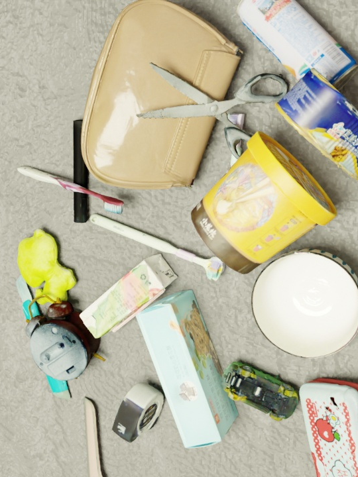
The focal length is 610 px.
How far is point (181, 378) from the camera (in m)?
0.706
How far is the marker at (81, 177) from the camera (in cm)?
77.9
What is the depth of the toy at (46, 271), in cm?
82.0
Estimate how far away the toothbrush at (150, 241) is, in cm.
74.9
